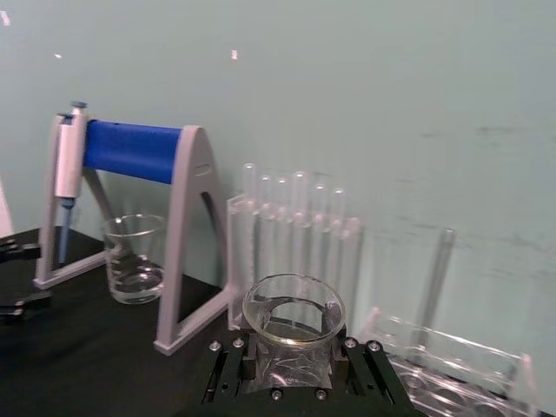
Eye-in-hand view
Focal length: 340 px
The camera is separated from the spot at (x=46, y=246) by 540 millimeters.
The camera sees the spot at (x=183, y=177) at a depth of 396 millimeters.
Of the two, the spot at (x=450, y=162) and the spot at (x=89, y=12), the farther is the spot at (x=89, y=12).
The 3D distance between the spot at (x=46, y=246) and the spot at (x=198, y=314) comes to 278 millimeters.
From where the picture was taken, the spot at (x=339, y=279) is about 443 millimeters away.
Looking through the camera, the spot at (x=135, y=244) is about 492 millimeters away.
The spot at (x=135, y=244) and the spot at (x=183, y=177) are 161 millimeters apart.
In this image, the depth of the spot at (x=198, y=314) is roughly 480 millimeters.
